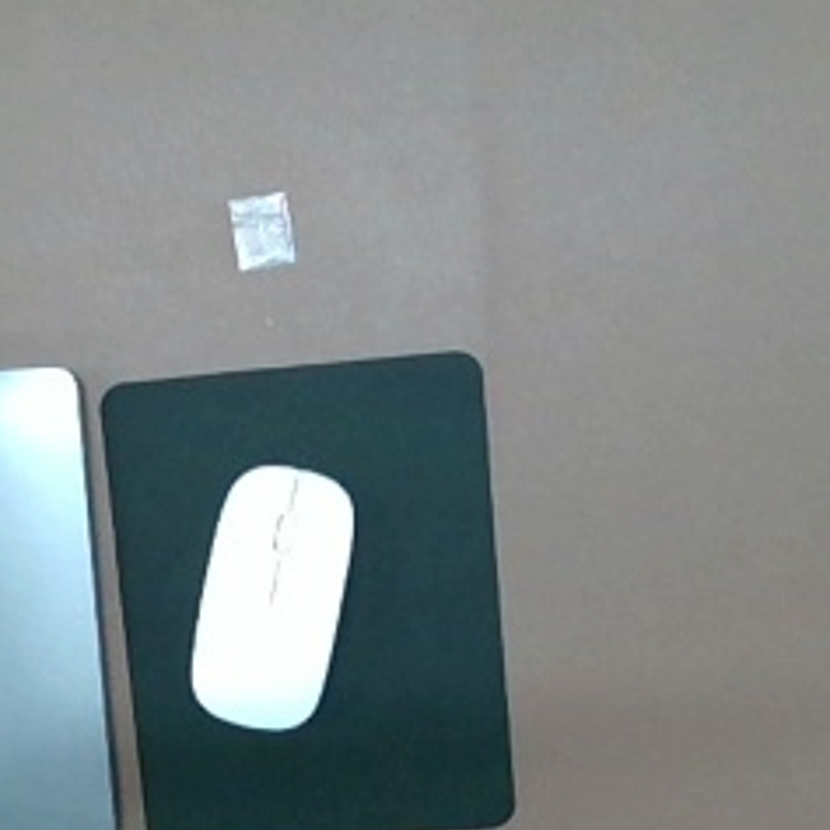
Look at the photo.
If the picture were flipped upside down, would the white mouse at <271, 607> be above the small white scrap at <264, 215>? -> yes
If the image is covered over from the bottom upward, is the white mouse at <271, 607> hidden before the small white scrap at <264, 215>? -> yes
